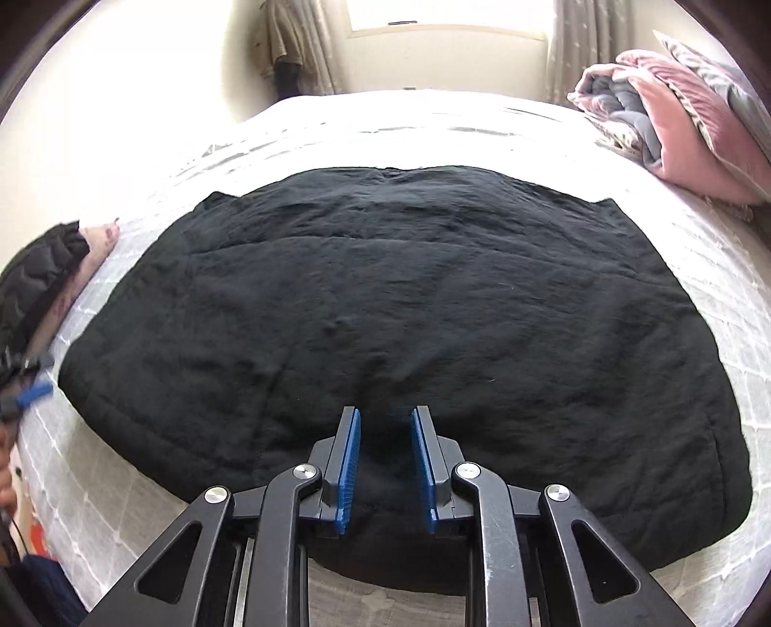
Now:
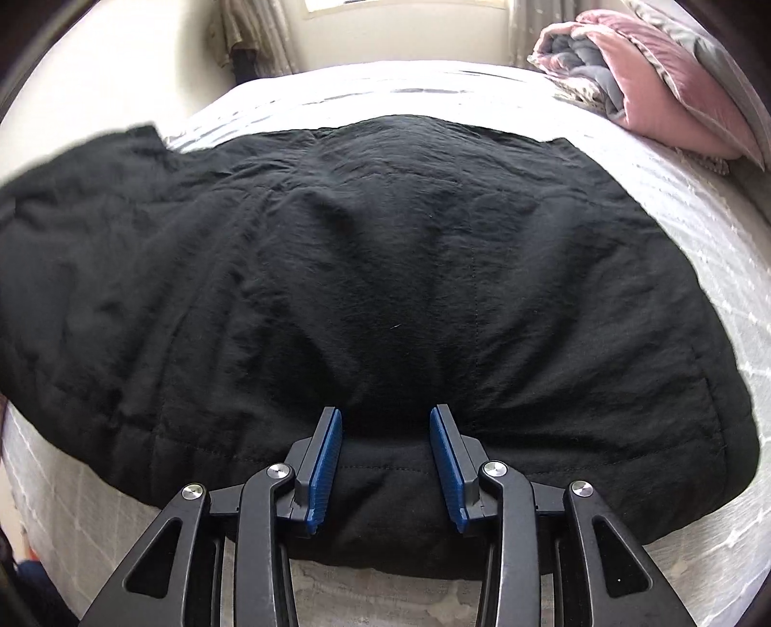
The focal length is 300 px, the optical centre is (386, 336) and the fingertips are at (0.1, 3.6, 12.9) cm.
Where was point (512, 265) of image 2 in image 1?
[581, 336]
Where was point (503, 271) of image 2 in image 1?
[574, 340]
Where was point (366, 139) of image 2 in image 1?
[441, 192]
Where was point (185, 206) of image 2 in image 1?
[262, 249]
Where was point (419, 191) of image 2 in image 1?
[499, 266]
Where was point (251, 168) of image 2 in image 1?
[325, 207]
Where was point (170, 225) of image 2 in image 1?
[253, 277]
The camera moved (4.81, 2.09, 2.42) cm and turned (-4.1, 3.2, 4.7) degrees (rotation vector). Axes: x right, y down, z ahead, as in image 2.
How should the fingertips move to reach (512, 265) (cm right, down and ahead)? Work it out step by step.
Same point in image 1: (581, 336)
Lens distortion: too large to triangulate
Depth by eye ≈ 14.1 cm
Right of the camera ≈ 6.5 cm
Down from the camera ≈ -3.6 cm
From the fingertips = (right, down, depth) − fingertips = (6.5, -3.6, 14.1) − (0.1, 3.6, 12.9) = (6.4, -7.2, 1.2) cm
Between the fingers? no
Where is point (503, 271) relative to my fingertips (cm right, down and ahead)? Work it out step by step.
Same point in image 1: (574, 340)
Lens distortion: too large to triangulate
Depth by eye ≈ 14.0 cm
Right of the camera ≈ 5.9 cm
Down from the camera ≈ -3.3 cm
From the fingertips = (right, down, depth) − fingertips = (5.9, -3.3, 14.0) − (0.1, 3.6, 12.9) = (5.8, -6.9, 1.1) cm
Between the fingers? no
